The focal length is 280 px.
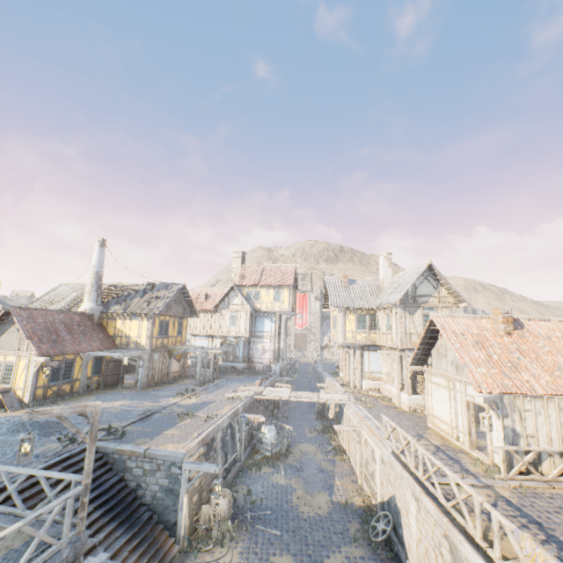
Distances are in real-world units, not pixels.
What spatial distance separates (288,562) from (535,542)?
8.45 meters

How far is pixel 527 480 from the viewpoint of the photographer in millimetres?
9922

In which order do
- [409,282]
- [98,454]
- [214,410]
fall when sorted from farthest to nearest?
1. [409,282]
2. [214,410]
3. [98,454]

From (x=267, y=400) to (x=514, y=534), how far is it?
2160cm

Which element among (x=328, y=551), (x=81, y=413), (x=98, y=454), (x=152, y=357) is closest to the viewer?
(x=81, y=413)

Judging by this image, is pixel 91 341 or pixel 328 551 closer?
pixel 328 551

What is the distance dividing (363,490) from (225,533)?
25.2 feet

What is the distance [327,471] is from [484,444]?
28.0ft

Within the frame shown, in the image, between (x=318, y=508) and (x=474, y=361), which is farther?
(x=318, y=508)

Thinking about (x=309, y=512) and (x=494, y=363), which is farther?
(x=309, y=512)

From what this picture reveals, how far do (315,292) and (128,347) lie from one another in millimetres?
49196

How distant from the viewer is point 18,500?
7285mm

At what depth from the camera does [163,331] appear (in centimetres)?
2447

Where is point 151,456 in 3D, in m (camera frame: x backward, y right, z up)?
(-11.31, -5.21, -7.05)

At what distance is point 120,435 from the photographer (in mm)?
12484

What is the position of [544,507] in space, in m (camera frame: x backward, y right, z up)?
(-8.52, 7.97, -6.83)

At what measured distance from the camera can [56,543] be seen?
6121mm

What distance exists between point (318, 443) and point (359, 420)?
615cm

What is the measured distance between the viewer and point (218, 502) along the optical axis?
498 inches

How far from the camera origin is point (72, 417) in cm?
1500

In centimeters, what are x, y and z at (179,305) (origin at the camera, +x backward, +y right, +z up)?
(-2664, -962, -229)

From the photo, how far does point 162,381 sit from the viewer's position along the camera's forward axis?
24.4m

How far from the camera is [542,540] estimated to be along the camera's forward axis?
23.3ft
